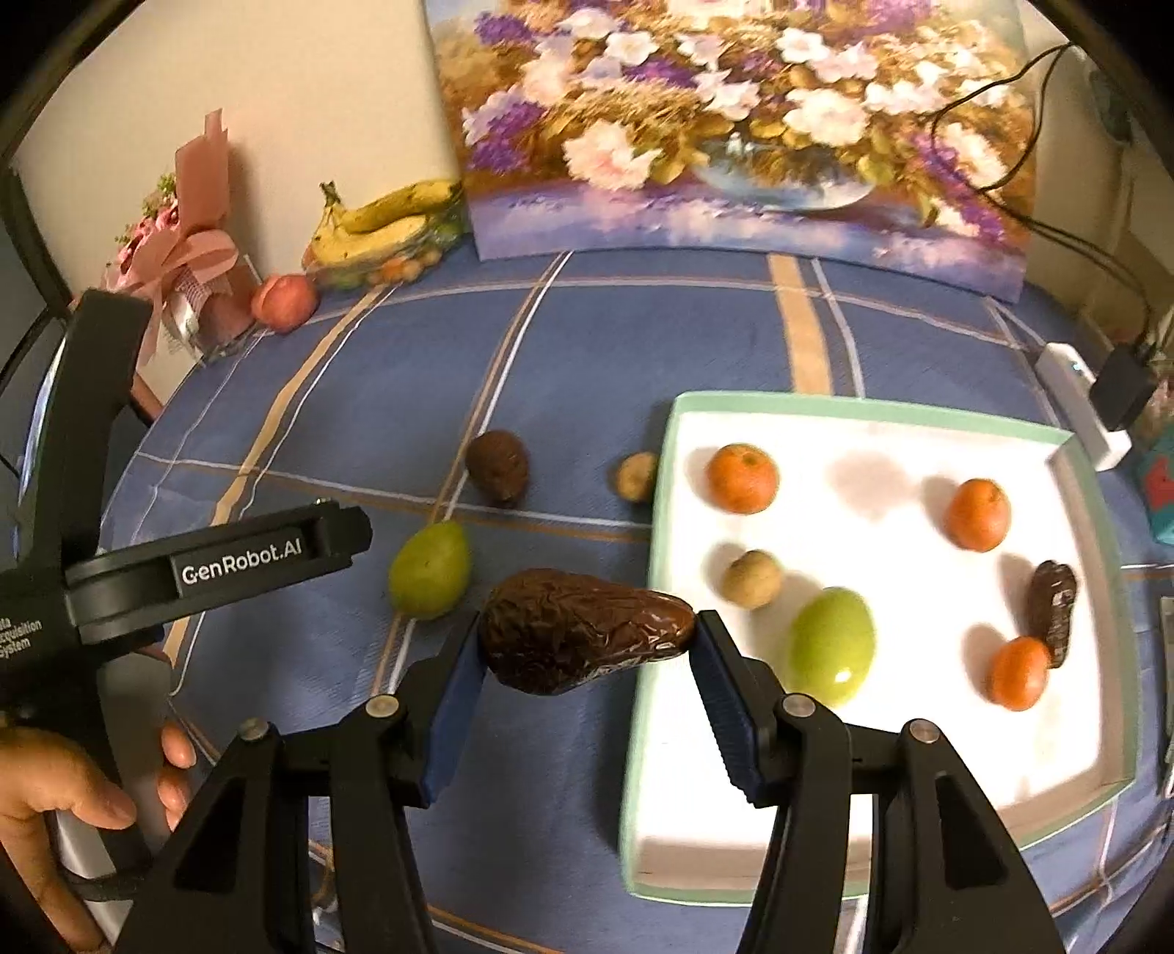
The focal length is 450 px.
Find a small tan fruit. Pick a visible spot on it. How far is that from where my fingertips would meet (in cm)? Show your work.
Where the fingertips would meet: pixel (588, 627), depth: about 12.9 cm
Small tan fruit: pixel (635, 475), depth: about 21.9 cm
Ahead = object depth - fingertip depth = 21.9 - 12.9 = 9.0 cm
Right of the fingertips: about 2.4 cm
Down from the fingertips: about -5.0 cm
Distance = sqrt(ahead^2 + right^2 + down^2) = sqrt(9.0^2 + 2.4^2 + (-5.0)^2) = 10.6 cm
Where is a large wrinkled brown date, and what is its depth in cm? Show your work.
Position in the image: (584, 632)
Edges: (478, 620), (676, 655)
Apparent size = sqrt((676 - 478)^2 + (655 - 620)^2) = 201 px
Actual size: about 5.1 cm
Distance = focal length * actual size / apparent size = 450 * 5.1 / 201 = 11.4 cm
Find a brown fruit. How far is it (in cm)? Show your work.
Position in the image: (500, 467)
Edges: (466, 468), (530, 468)
Apparent size = 530 - 466 = 64 px
Actual size: about 3.5 cm
Distance = focal length * actual size / apparent size = 450 * 3.5 / 64 = 24.6 cm
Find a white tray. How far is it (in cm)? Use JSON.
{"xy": [866, 426], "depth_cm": 21.4}
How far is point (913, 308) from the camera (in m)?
0.279
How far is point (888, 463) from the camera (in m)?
0.212
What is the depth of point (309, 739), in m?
0.066
